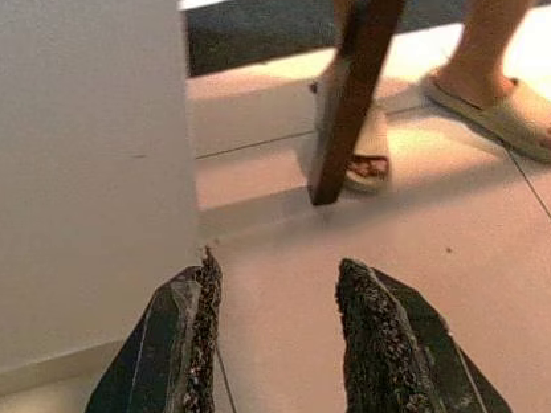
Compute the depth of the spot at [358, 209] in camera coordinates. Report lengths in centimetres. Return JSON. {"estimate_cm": 88.9}
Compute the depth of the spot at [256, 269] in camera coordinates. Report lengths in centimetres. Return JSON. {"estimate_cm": 82.8}
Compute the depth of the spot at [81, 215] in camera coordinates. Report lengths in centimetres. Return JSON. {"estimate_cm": 41.2}
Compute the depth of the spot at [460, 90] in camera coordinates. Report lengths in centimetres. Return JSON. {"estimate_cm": 96.8}
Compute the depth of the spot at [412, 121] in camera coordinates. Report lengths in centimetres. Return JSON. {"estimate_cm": 98.6}
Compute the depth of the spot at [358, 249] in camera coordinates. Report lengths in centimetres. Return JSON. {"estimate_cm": 85.7}
